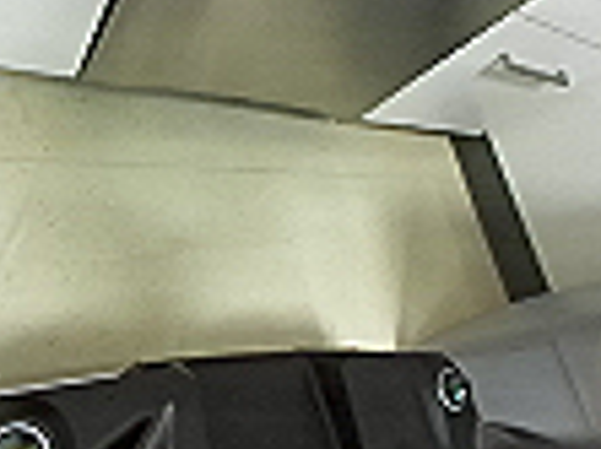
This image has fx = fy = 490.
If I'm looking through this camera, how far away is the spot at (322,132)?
117.3 cm
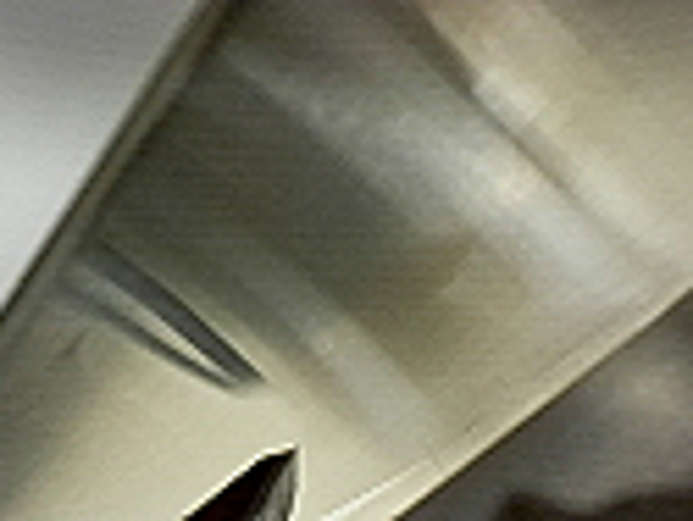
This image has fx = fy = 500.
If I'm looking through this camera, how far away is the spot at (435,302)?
80.6 cm
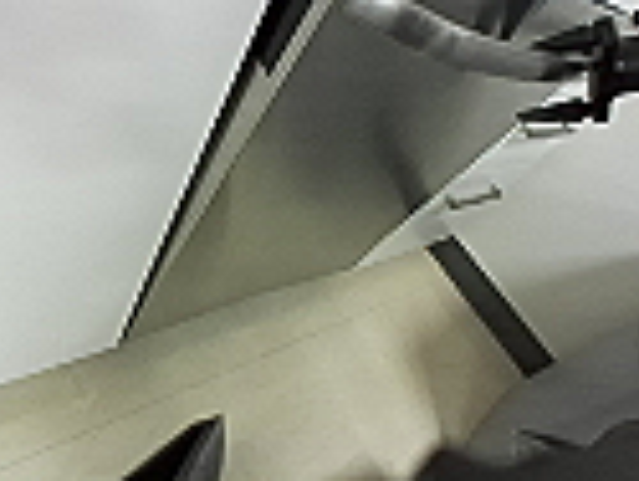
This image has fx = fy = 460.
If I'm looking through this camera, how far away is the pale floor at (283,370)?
104.5 cm
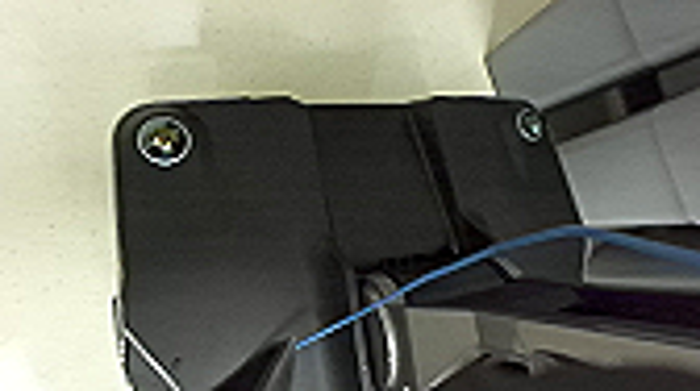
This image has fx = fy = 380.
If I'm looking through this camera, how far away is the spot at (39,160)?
61.0 cm
